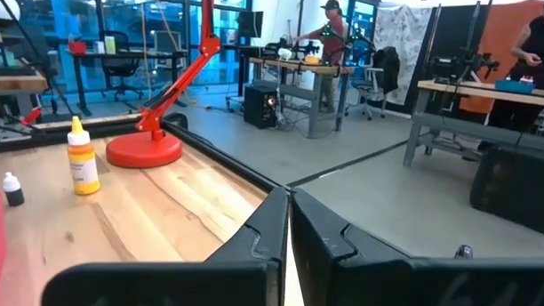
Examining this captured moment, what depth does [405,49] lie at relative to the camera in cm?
365.6

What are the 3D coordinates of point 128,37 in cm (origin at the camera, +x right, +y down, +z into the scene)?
(-178.3, -142.9, 354.8)

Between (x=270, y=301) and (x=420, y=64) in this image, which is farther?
(x=420, y=64)

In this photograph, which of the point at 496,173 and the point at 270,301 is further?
the point at 496,173

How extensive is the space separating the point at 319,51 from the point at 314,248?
3.22 meters

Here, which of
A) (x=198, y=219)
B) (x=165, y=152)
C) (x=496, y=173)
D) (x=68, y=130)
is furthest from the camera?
(x=496, y=173)

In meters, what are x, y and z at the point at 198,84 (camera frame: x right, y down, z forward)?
(-1.076, -0.995, 4.230)

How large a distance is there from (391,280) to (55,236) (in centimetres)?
42.8

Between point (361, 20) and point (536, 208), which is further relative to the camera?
point (361, 20)

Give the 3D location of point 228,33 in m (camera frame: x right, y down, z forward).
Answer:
(-0.597, -1.616, 3.912)

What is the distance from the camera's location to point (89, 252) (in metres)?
0.33

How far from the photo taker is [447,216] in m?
1.88

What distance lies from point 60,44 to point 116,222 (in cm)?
400.1

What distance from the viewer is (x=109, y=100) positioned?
365.0 cm

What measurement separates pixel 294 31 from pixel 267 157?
1777 millimetres

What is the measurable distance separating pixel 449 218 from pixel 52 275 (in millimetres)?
2102

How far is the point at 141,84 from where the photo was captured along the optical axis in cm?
376.1

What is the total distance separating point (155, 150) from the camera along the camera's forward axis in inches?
22.27

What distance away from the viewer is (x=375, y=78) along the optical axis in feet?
12.51

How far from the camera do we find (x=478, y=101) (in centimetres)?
232.4

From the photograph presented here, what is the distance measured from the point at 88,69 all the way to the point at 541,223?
14.904 ft

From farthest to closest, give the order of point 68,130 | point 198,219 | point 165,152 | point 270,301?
point 68,130, point 165,152, point 198,219, point 270,301

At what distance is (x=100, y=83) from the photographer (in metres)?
3.63
